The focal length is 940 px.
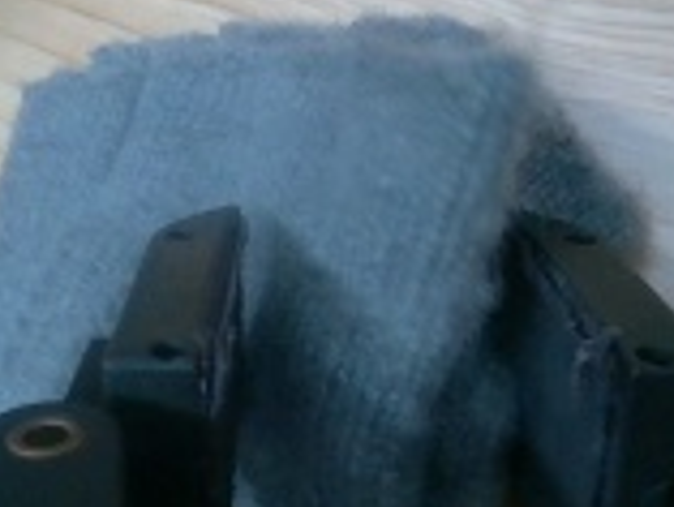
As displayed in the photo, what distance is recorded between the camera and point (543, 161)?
10.6cm

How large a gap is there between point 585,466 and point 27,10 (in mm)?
138

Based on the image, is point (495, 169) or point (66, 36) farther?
point (66, 36)

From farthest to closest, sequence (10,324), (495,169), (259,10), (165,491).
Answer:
(259,10) > (10,324) > (495,169) > (165,491)

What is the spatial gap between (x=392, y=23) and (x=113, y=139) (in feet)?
0.136

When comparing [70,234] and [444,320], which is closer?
[444,320]

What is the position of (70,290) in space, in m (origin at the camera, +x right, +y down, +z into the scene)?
(-0.034, 0.005, 0.117)

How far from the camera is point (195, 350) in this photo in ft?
0.232

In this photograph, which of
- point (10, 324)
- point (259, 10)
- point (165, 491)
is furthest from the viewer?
point (259, 10)

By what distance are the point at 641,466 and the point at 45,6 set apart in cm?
13.9

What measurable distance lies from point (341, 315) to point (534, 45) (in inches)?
2.20

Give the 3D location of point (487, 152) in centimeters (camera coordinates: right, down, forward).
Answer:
(1.5, -1.0, 9.4)

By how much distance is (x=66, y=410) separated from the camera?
6.9 cm

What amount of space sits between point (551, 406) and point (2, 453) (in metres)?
0.046

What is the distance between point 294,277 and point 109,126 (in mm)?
47

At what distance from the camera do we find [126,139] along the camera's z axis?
12.5 centimetres

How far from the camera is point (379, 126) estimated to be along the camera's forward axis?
98mm

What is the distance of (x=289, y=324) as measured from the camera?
0.093m

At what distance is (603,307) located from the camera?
78 mm

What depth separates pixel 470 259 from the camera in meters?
0.090

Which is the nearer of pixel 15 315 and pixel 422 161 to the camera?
pixel 422 161

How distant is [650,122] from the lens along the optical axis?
0.117m

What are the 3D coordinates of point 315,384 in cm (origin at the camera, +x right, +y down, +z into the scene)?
(-0.2, 1.2, 8.9)
